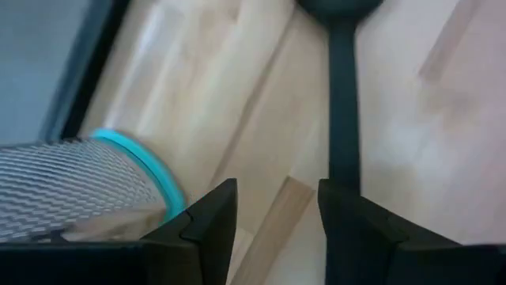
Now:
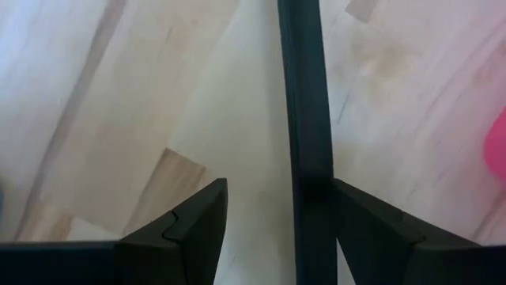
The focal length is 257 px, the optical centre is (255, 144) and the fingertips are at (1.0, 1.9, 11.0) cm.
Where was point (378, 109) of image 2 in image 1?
[447, 149]
